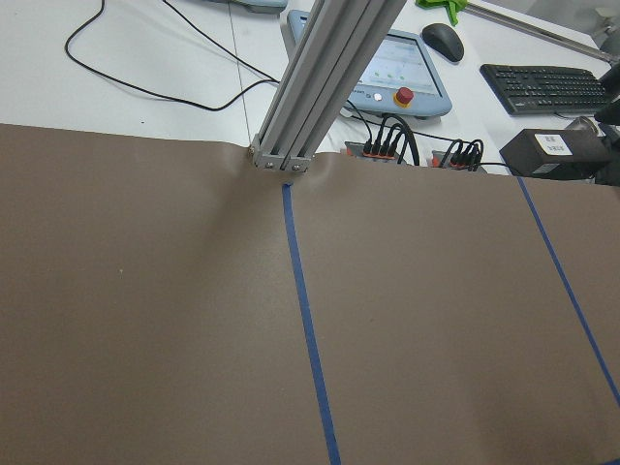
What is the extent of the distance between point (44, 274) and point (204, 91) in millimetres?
407

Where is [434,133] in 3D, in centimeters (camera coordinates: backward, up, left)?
(-85.2, 19.2, -23.5)

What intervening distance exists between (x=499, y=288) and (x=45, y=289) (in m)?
0.501

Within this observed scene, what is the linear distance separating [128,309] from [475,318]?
0.381 m

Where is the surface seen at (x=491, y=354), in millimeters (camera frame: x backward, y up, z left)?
(-514, -137, -208)

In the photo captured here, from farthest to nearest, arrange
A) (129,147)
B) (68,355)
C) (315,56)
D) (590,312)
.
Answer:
(590,312) > (129,147) > (315,56) > (68,355)

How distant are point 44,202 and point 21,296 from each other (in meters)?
0.090

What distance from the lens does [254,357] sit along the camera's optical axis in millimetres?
409

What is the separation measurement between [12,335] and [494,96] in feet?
3.263

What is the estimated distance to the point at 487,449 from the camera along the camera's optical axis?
0.454 meters

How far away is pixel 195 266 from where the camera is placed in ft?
1.412

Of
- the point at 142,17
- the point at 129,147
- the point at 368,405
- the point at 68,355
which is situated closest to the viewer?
the point at 68,355

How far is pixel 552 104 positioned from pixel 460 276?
0.718 meters

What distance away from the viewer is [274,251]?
472 mm

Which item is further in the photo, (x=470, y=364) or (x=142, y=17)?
(x=142, y=17)

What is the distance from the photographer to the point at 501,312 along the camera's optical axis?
551mm

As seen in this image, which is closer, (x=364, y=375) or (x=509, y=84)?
(x=364, y=375)

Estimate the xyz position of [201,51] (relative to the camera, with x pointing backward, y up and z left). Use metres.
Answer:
(-0.728, 0.296, 0.175)

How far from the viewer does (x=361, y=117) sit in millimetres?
764

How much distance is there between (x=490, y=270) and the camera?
0.580 m

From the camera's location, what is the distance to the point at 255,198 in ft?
1.621

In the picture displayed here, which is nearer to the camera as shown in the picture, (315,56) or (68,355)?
(68,355)

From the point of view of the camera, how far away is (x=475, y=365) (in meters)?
0.498
